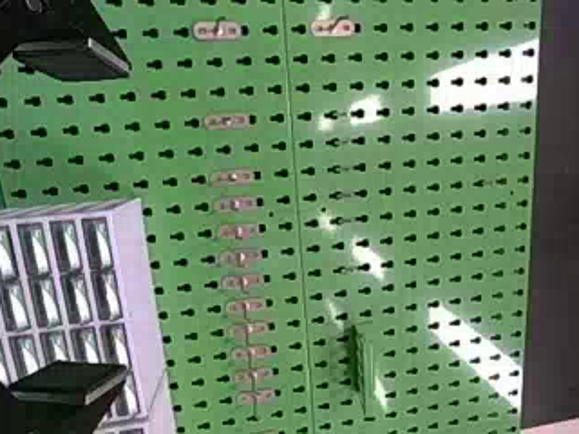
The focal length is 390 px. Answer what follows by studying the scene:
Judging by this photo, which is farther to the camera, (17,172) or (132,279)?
(17,172)

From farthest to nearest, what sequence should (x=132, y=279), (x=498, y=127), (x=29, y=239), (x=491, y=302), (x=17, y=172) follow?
(x=491, y=302) → (x=498, y=127) → (x=17, y=172) → (x=132, y=279) → (x=29, y=239)

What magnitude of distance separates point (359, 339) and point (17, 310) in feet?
1.857

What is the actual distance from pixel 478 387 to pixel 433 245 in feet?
1.206

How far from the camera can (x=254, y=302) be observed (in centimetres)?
76.5

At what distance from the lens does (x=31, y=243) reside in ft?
1.846

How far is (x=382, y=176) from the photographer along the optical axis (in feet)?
2.447

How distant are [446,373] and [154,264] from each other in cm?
65.9

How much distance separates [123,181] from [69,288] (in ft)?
0.678

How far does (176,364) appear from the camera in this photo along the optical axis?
0.773 metres

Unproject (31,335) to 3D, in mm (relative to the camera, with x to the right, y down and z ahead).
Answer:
(-371, 171, 582)

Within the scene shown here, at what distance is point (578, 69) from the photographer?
82.3 centimetres

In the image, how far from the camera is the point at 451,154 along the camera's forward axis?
751 millimetres

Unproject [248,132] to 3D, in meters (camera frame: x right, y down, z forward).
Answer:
(-0.072, -0.151, 0.708)

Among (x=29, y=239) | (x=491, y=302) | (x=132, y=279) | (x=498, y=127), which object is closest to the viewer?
(x=29, y=239)

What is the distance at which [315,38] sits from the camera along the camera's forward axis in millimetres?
689

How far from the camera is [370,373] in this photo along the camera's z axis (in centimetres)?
74.1

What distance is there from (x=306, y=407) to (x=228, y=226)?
16.61 inches

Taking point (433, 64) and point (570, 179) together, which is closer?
point (433, 64)

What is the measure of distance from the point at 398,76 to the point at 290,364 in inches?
23.77

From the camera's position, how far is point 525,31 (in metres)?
0.718

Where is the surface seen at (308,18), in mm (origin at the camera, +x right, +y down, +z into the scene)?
(34, -347, 682)

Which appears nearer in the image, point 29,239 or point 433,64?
point 29,239
